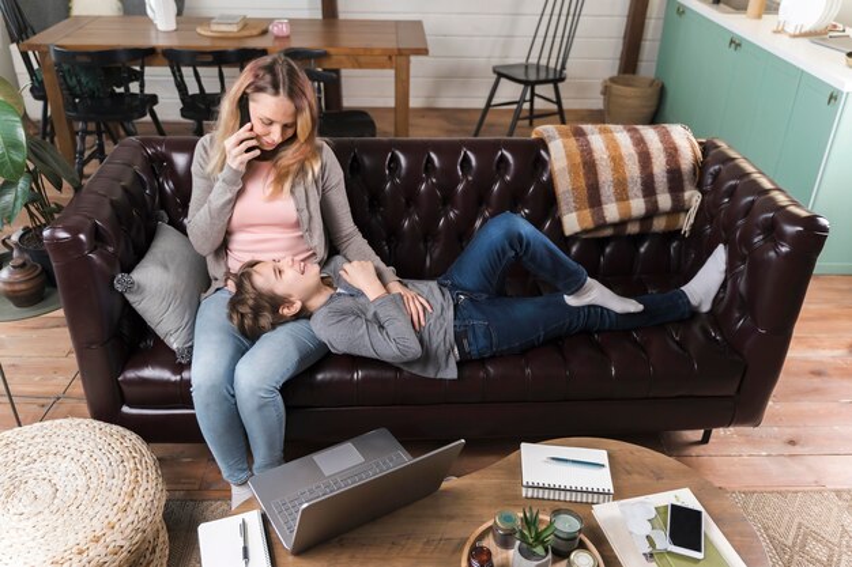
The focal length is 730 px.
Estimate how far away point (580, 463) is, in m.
1.630
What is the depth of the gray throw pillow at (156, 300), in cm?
198.2
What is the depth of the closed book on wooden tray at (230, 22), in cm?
378.5
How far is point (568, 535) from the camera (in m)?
1.396
